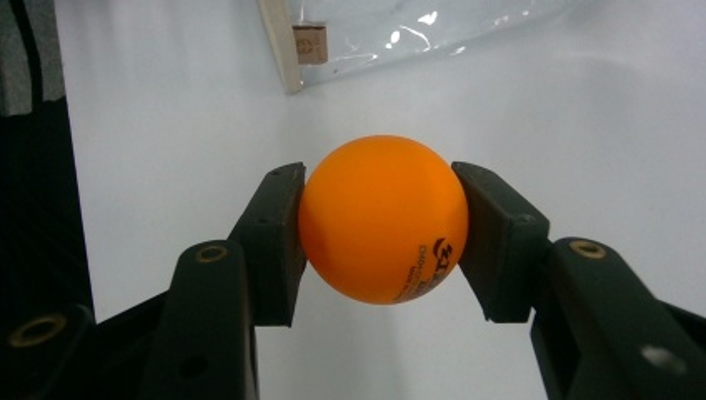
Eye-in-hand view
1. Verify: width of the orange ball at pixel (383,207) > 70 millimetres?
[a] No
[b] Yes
[a] No
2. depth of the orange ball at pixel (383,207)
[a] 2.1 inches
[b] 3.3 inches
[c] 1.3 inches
[b] 3.3 inches
